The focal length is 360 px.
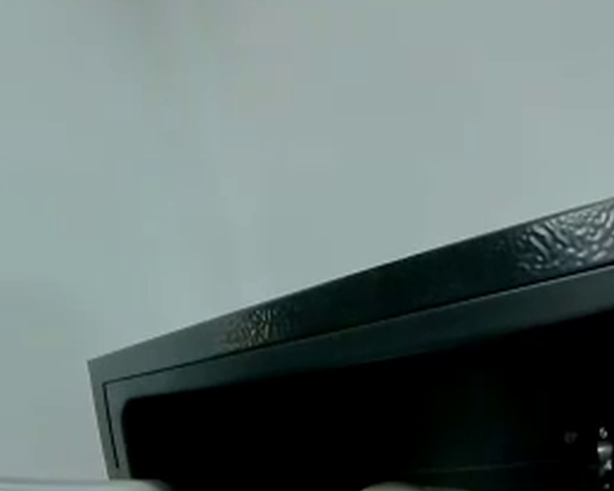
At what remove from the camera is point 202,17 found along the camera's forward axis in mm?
982

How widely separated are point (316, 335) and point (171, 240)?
0.707 meters

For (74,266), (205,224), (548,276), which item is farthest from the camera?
(205,224)

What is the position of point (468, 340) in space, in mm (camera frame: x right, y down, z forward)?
(54, 29, 112)

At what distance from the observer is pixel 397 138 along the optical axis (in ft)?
2.074

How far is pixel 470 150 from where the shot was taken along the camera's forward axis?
56.8 centimetres

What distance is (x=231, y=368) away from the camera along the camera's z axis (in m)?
0.150

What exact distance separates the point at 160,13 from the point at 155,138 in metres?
0.505

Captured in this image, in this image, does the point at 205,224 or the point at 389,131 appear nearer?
the point at 389,131

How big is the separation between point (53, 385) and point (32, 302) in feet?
0.455

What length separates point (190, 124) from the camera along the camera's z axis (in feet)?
3.023

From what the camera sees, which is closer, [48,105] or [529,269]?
[529,269]

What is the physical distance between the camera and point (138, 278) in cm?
66.2

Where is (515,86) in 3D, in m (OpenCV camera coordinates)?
(0.332, -0.264, 0.548)

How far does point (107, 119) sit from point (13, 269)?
0.419 metres

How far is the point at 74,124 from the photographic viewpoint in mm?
651

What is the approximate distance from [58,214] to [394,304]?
2.112 ft

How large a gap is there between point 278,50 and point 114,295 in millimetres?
639

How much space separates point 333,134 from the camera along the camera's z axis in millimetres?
698

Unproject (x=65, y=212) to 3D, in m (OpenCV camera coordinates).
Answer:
(-0.429, -0.079, 0.572)

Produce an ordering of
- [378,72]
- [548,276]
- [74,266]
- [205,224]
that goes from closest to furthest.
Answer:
[548,276] → [74,266] → [378,72] → [205,224]

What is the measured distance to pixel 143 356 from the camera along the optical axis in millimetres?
178
